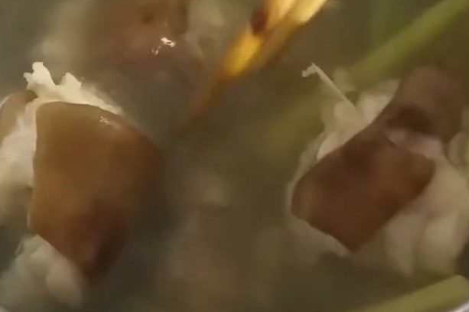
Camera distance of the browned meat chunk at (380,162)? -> 0.380 m
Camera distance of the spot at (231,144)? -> 0.426 m
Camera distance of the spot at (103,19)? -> 0.447 m
